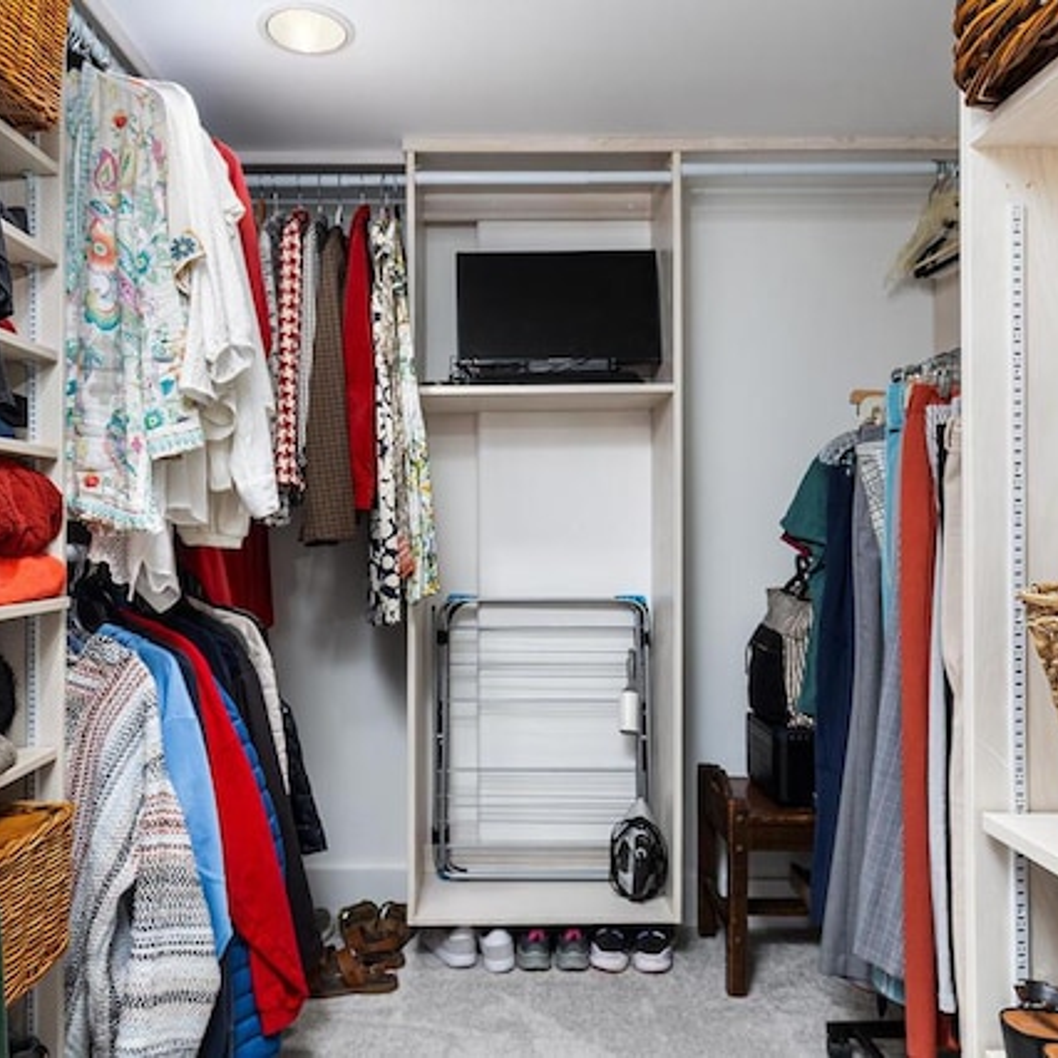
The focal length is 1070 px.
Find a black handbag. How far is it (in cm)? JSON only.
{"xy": [781, 649], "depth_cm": 274.1}
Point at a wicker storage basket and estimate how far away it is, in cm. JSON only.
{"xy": [31, 885], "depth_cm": 172.1}
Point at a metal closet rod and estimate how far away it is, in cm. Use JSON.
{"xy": [684, 170], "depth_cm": 301.3}
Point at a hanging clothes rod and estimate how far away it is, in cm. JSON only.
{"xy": [820, 167], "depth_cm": 295.4}
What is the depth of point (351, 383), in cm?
256.2
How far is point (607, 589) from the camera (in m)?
3.082
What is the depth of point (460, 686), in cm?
306.2
